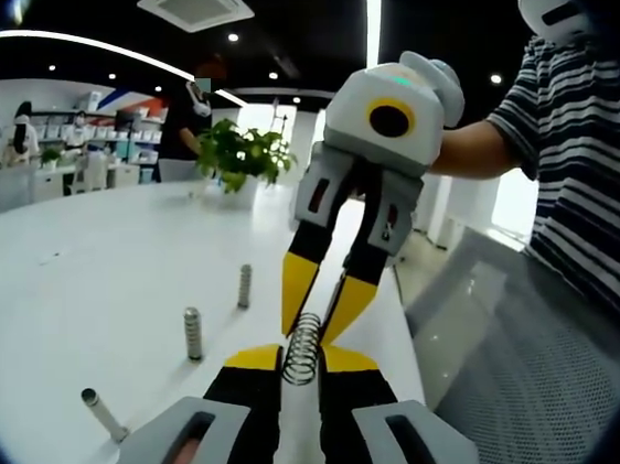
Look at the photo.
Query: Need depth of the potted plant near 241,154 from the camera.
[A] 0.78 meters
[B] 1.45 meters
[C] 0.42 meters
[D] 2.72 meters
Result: [A]
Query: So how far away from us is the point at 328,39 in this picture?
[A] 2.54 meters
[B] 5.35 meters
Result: [A]
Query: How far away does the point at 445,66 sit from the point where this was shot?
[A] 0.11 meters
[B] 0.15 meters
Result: [A]
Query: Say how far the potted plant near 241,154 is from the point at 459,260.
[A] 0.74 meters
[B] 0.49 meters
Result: [A]
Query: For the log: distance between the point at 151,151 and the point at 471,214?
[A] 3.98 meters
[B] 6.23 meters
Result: [B]
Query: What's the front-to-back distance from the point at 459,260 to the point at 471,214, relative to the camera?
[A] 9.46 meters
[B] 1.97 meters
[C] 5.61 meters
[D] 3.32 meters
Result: [D]
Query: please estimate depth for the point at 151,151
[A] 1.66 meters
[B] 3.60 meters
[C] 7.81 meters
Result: [B]
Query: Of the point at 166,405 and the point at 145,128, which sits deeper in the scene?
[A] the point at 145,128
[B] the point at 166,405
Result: [A]
